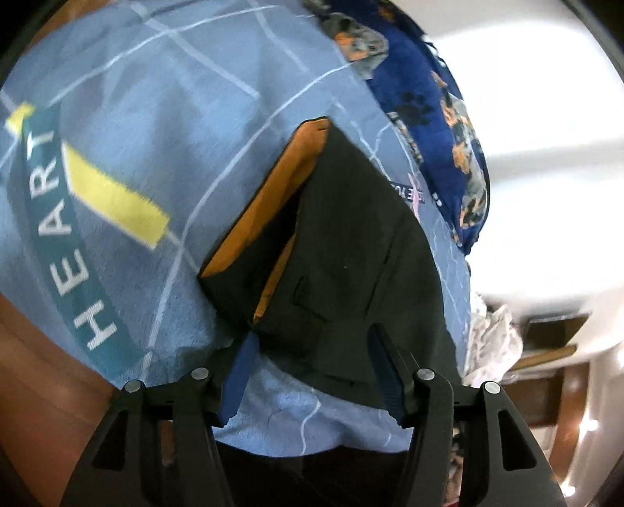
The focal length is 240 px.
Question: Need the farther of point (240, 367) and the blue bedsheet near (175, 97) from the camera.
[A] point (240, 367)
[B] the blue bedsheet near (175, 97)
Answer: [B]

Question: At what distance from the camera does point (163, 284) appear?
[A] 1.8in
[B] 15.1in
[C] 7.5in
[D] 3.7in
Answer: [D]

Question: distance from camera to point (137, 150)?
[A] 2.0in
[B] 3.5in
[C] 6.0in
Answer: [B]

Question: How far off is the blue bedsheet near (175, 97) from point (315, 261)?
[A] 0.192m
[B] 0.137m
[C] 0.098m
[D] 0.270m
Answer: [B]

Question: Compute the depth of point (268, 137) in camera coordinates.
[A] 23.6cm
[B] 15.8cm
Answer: [B]

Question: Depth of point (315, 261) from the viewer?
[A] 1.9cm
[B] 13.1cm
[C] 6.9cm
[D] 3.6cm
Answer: [B]

